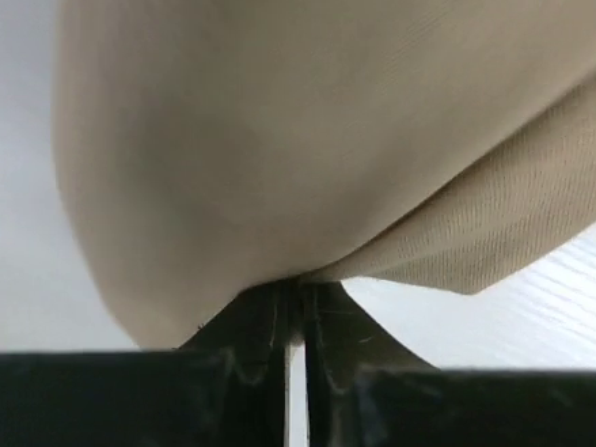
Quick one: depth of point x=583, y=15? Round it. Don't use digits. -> eleven centimetres
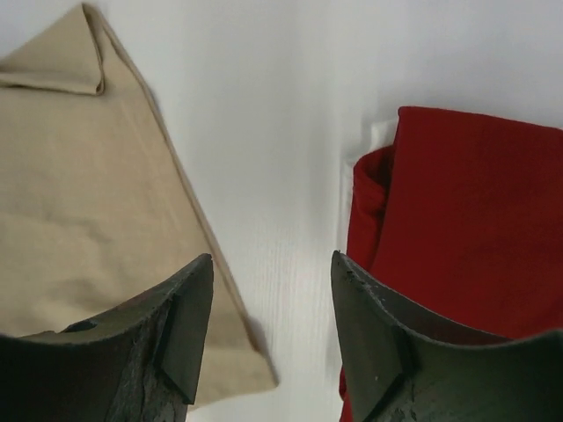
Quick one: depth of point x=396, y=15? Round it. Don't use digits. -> twenty-five centimetres
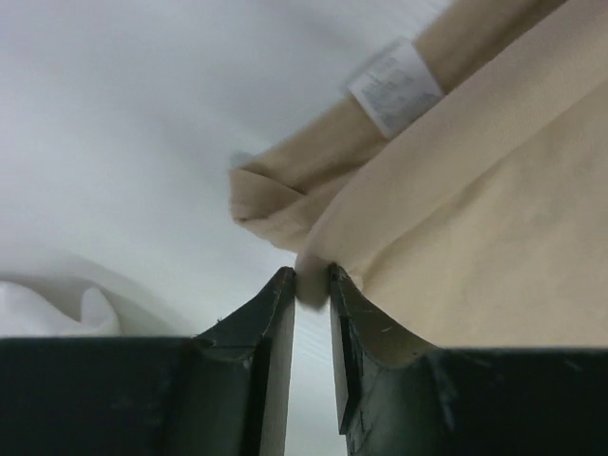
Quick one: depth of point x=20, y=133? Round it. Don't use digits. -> nineteen centimetres
